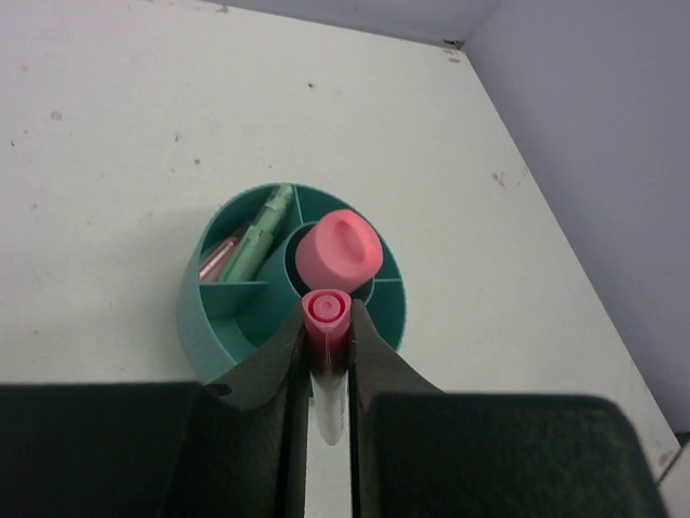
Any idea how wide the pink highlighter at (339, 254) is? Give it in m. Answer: Something like 0.047 m.
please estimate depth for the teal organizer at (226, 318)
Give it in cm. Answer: About 28.8 cm from the camera.
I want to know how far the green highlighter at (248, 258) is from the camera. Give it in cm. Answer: It's about 26.3 cm away.
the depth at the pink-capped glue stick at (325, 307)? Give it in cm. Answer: Its depth is about 12.2 cm.
